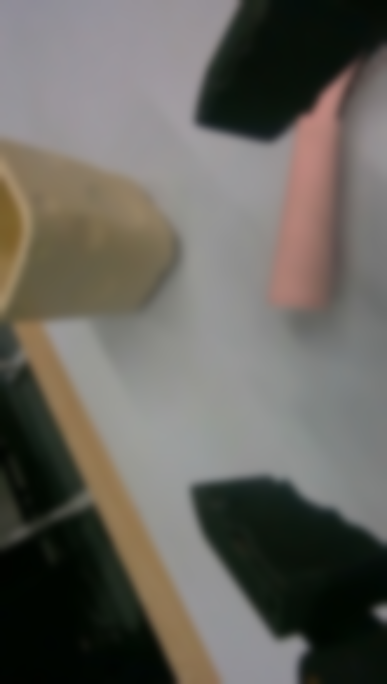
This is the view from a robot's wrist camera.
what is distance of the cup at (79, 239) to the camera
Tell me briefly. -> 18.5 cm, roughly.
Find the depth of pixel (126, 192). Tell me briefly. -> 23.2 cm.
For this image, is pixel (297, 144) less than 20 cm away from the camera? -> Yes
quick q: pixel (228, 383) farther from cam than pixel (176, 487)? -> No
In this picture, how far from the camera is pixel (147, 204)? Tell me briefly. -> Approximately 24.2 cm.
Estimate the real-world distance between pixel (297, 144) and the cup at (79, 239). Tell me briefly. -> Just about 11.9 cm.
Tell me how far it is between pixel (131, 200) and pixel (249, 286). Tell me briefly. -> They're about 9.6 cm apart.
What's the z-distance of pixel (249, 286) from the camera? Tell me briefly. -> Estimated at 21.9 cm.
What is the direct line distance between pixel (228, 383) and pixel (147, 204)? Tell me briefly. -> About 13.5 cm apart.
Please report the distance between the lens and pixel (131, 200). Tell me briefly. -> 22.9 cm.
